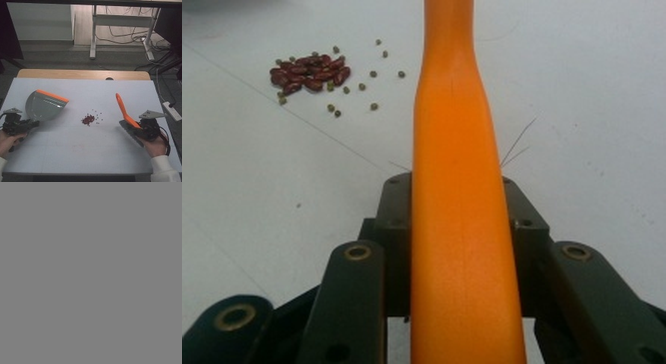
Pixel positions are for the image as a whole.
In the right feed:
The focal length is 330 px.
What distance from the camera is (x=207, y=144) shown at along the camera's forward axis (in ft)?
0.722

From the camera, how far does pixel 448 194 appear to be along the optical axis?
0.082 metres

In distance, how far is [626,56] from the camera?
0.241 meters

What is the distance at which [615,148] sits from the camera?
7.91 inches

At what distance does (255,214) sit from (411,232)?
147 mm

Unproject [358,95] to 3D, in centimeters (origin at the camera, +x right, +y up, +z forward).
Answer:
(-4.7, 6.3, 23.6)

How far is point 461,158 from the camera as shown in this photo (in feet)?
0.286

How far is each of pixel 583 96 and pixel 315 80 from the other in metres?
0.188

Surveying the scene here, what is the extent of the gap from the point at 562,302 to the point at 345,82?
221 mm

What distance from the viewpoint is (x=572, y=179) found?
0.191 m

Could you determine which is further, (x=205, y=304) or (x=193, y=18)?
(x=193, y=18)

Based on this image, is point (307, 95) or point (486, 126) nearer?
point (486, 126)

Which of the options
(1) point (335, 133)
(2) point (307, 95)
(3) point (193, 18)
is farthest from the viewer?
(3) point (193, 18)

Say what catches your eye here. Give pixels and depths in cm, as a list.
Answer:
- beans (309,76): 24.8 cm
- brush (453,114): 9.5 cm

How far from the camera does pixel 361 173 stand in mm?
201

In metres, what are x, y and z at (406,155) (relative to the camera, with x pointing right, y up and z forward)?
(-0.011, 0.017, 0.206)

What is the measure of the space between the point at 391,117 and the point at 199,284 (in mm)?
147

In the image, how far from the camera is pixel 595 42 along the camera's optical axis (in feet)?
0.826
